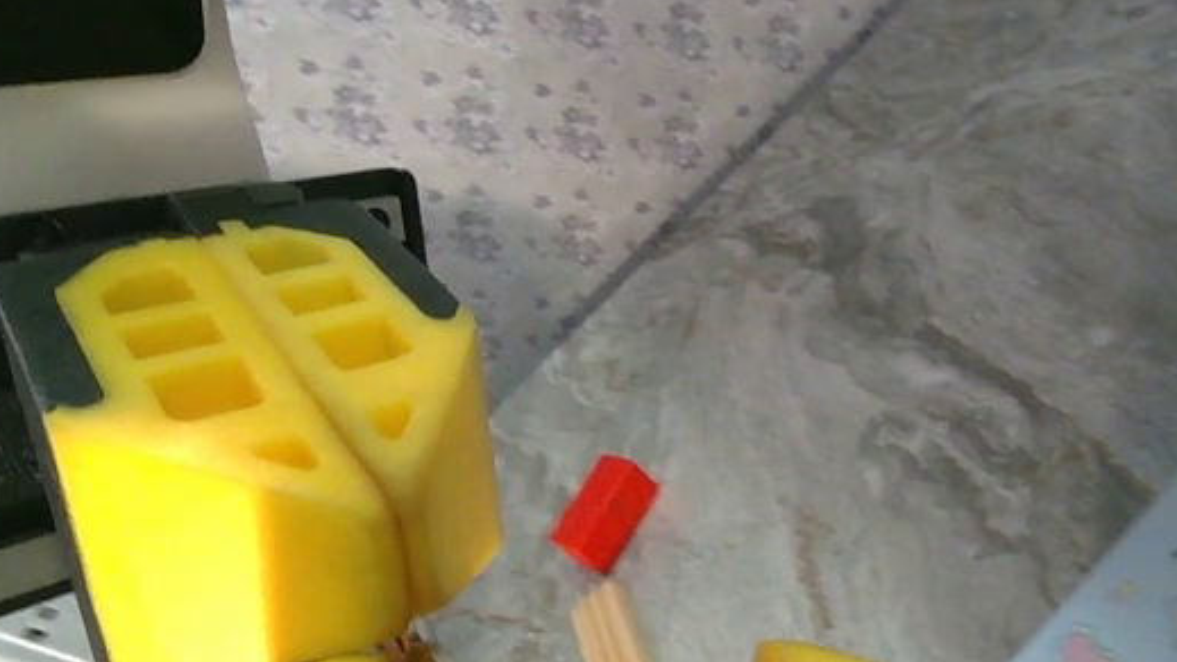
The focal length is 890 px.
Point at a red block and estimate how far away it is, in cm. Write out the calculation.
Position in the image: (597, 524)
Opposite edges: (576, 556), (637, 466)
Apparent span = sqrt((637 - 576)**2 + (556 - 466)**2) = 109 px
Physical span ~ 6.1 cm
Depth = focal length * physical span / apparent span = 890 * 6.1 / 109 = 49.8 cm
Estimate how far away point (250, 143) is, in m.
0.152
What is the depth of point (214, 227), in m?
0.128
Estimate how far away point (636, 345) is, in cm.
63.3
